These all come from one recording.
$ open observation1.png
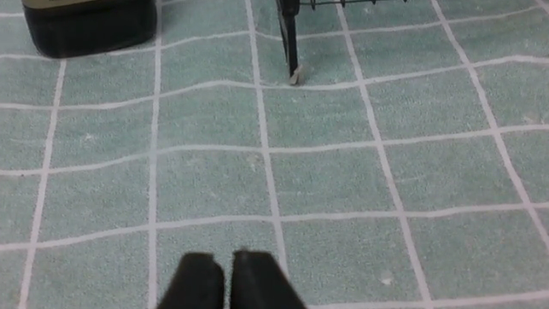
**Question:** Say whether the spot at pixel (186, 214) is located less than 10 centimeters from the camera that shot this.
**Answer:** No.

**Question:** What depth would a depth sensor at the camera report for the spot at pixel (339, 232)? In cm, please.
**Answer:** 29.9 centimeters.

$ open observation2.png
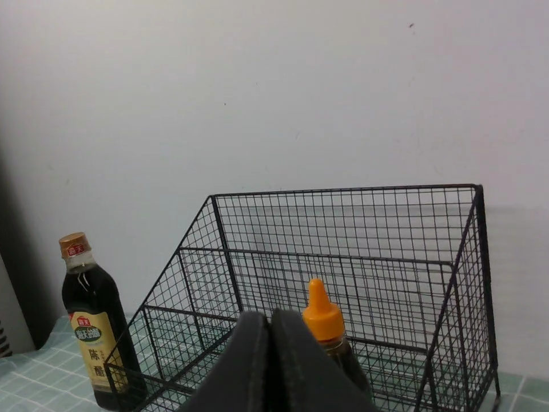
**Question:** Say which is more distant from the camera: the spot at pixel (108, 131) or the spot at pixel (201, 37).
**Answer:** The spot at pixel (108, 131).

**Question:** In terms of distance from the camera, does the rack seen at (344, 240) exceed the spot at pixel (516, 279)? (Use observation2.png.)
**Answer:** Yes.

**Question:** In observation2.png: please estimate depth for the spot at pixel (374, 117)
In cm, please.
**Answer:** 59.6 centimeters.

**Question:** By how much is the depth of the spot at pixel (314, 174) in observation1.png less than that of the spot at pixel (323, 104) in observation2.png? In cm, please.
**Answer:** 30.0 centimeters.

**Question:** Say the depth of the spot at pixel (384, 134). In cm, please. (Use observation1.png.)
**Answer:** 33.6 centimeters.

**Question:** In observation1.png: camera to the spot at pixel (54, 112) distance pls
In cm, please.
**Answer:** 34.9 centimeters.

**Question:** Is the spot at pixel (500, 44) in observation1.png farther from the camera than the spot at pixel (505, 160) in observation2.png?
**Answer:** No.

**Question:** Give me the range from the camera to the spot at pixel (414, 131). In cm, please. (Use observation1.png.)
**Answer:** 33.8 centimeters.

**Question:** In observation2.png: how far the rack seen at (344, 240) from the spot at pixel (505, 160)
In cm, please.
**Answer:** 21.6 centimeters.

